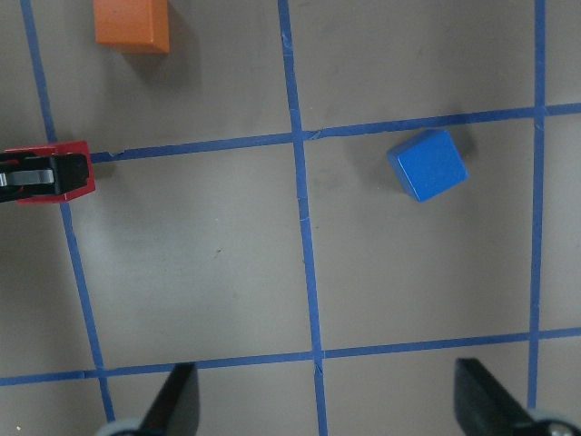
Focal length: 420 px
Can you measure point x=281, y=189 to point x=155, y=92 (cm)? Just the number.
15.4

Give me the depth of point x=155, y=92. I need it in cm. Just the number.
40.8

Give me the range from the camera to point x=281, y=189. I need it in cm. Just the number.
42.6

How far away from the viewer does point x=323, y=195 sit (cm)? Just the number.
42.7

